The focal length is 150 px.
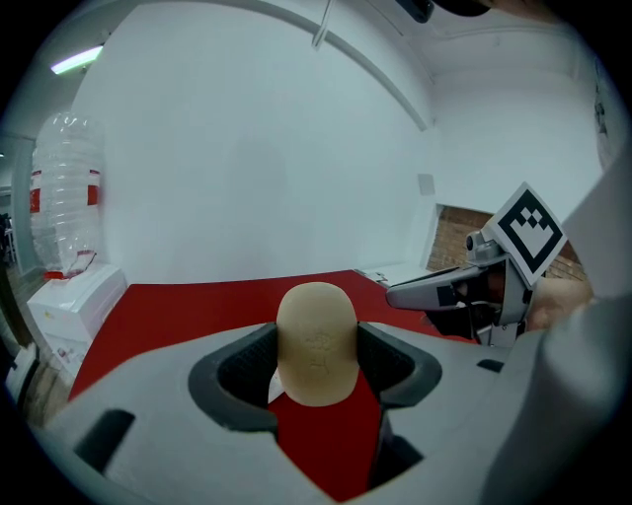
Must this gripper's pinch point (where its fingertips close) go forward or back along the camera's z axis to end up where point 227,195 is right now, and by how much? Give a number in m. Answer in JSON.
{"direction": "forward", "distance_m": 0.354}

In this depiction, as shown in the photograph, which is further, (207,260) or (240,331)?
(207,260)

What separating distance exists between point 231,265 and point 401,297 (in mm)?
582

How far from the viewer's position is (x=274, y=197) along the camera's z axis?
562mm

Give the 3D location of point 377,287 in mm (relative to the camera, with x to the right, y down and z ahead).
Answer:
(331, 191, 758)

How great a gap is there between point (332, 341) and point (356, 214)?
0.834m

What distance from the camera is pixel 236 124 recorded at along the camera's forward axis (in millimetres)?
394

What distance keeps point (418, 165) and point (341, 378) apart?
166.8 cm

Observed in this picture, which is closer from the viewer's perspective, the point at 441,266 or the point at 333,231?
the point at 333,231

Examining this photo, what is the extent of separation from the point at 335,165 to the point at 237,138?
17.78 inches

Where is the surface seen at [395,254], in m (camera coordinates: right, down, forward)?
(0.725, 0.025, 1.271)

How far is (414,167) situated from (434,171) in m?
0.252

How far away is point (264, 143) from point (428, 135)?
1.583m

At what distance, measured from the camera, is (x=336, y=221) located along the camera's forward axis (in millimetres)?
776

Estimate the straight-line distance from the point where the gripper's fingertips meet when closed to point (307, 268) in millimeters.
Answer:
652

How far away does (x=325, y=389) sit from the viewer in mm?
99

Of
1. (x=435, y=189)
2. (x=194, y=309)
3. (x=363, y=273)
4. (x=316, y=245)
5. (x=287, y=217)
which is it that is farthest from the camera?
(x=435, y=189)

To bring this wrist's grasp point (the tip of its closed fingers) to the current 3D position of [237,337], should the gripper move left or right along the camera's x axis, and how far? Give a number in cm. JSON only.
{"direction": "left", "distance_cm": 5.6}

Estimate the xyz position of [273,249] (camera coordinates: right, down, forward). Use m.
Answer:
(-0.184, -0.014, 0.623)

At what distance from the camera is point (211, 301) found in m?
0.418

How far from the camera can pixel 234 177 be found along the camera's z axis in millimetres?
457

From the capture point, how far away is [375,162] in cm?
81.5

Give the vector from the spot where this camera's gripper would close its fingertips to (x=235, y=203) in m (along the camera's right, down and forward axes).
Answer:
(-0.300, -0.230, 0.378)

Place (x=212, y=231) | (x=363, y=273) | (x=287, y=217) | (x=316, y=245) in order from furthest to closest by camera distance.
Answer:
(x=363, y=273) > (x=316, y=245) > (x=287, y=217) > (x=212, y=231)

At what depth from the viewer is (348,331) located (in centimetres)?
10.3

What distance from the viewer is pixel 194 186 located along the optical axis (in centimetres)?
39.1

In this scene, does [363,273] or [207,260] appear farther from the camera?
[363,273]
